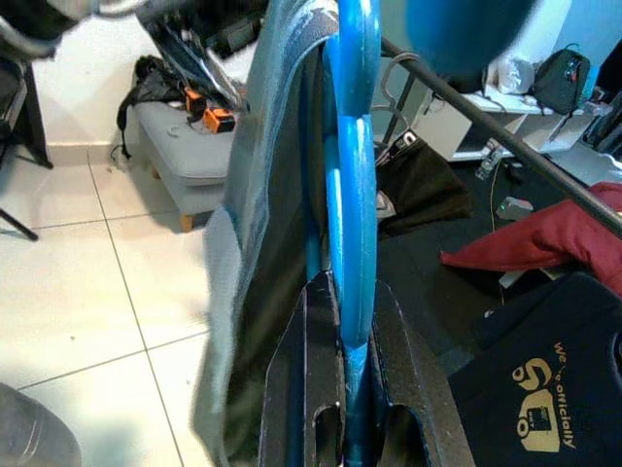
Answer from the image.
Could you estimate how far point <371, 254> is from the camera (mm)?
~71mm

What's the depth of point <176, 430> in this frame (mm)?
~925mm

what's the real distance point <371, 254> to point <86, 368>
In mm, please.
~1116mm

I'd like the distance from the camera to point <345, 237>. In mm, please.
~70mm

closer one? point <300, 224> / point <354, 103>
point <354, 103>

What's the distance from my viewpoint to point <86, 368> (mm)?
~973mm

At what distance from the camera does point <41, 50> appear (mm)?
~289mm

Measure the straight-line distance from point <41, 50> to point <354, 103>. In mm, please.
~319mm

